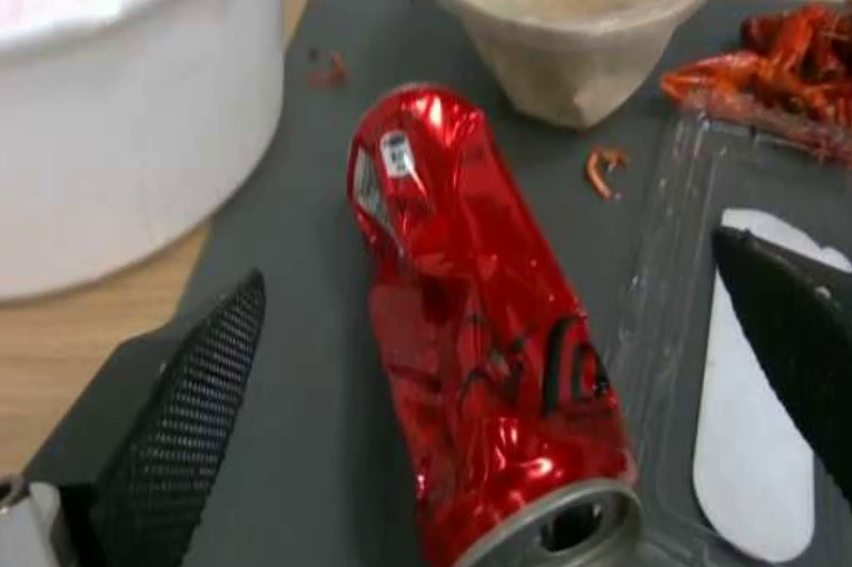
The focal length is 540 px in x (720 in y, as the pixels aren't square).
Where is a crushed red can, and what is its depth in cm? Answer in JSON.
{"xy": [481, 336], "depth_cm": 14.8}
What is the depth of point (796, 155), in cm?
27.1
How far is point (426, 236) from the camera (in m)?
0.178
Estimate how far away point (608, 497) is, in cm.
12.9
